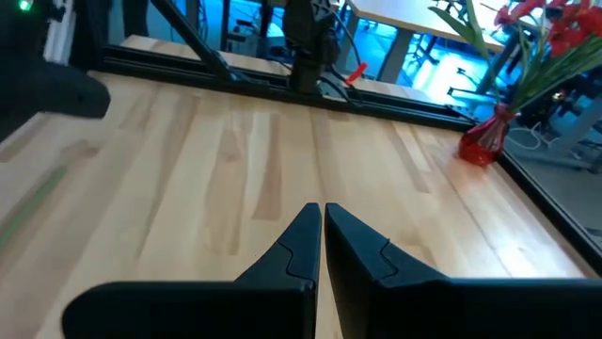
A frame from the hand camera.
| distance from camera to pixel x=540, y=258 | 380 mm |
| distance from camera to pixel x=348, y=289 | 78 mm |
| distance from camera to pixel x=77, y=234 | 275 mm |
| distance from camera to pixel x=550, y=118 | 2899 mm |
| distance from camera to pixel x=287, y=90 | 550 mm |
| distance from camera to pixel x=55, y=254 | 258 mm |
